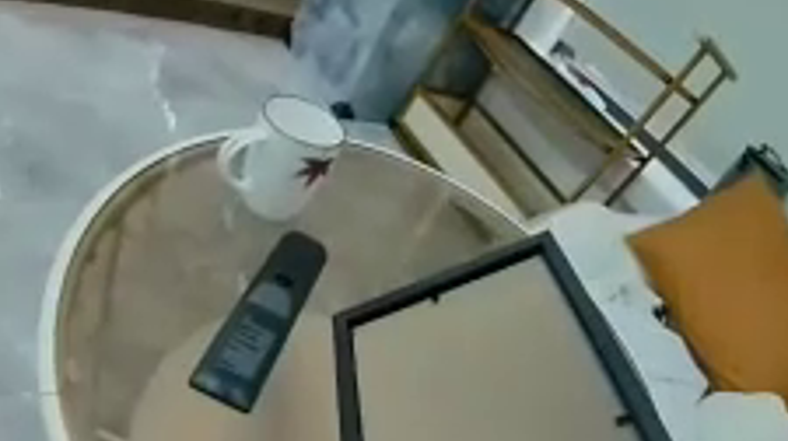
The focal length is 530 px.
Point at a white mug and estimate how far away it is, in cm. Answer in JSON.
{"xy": [278, 162], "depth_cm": 43.4}
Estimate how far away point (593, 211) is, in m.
1.260
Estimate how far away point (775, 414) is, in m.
0.950
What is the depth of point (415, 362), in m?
0.298
